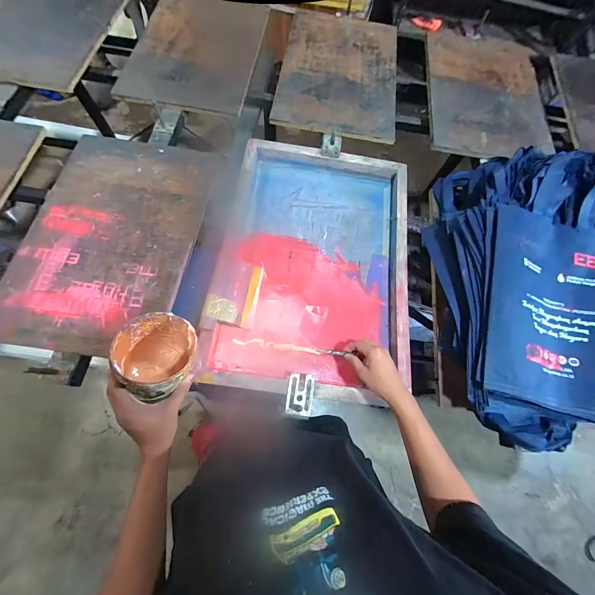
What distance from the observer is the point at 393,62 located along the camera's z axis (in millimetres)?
1010

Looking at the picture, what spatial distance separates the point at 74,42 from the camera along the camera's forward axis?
3.715ft

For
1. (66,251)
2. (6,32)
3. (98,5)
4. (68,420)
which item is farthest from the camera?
(68,420)

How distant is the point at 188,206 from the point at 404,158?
1.553 meters

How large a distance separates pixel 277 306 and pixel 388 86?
905 mm

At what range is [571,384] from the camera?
1.772 ft

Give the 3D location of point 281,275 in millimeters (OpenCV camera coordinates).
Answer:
(-41, -54, 676)

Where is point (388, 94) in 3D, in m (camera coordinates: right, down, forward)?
(0.317, -0.706, 0.950)

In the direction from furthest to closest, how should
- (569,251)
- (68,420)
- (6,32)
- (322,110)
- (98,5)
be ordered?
(68,420)
(98,5)
(6,32)
(322,110)
(569,251)

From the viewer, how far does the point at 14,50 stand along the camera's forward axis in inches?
41.09

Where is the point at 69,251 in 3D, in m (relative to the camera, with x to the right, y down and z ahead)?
(-0.563, -0.115, 0.674)

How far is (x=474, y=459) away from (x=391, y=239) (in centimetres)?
142.4

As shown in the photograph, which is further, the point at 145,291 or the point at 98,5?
the point at 98,5

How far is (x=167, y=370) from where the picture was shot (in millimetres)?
530

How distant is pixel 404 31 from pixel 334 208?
200.3 cm

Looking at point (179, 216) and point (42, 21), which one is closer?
point (179, 216)

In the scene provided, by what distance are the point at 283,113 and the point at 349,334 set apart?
0.731m

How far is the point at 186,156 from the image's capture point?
0.787 metres

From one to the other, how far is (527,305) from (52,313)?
1.031 metres

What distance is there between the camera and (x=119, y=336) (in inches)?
17.27

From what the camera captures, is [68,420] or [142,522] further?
[68,420]

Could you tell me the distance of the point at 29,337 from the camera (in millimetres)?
601

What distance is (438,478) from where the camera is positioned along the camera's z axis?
41.4 cm
